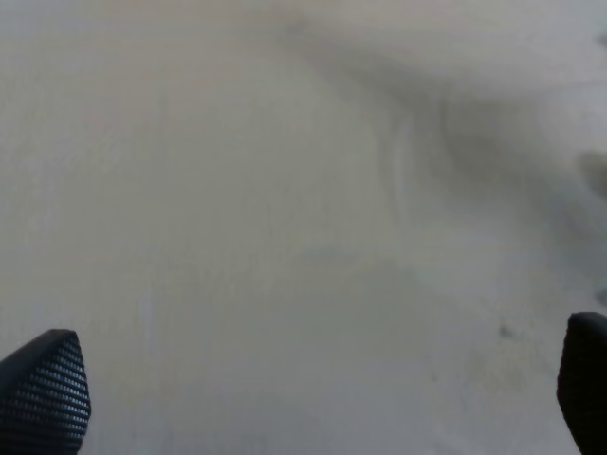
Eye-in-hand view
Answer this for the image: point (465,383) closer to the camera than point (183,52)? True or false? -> true
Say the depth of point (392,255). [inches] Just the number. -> 16.8
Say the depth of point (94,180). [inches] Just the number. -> 17.2
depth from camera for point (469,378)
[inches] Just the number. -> 14.9
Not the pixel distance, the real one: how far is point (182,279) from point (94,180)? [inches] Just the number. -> 4.3
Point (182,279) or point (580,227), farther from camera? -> point (580,227)
